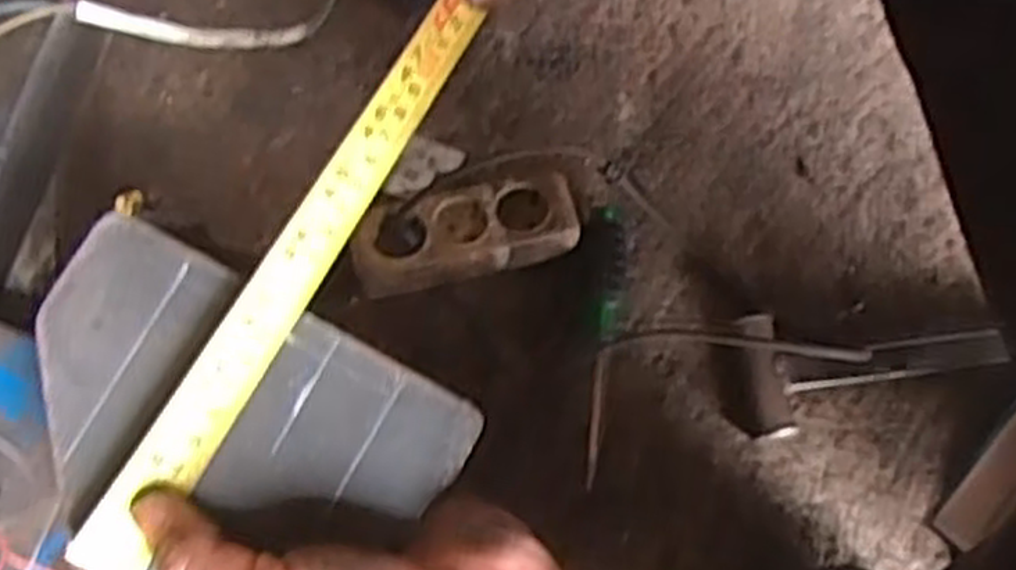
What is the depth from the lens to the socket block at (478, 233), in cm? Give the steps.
Edge pixels: (350, 256), (576, 206)
Real size across the line of sight ≈ 16.8 cm
Apparent size = √((576 − 350)² + (256 − 206)²) = 231 px
Focal length ≈ 1050 px
Distance = focal length × real size ÷ apparent size = 1050 × 16.8 ÷ 231 = 76.4 cm
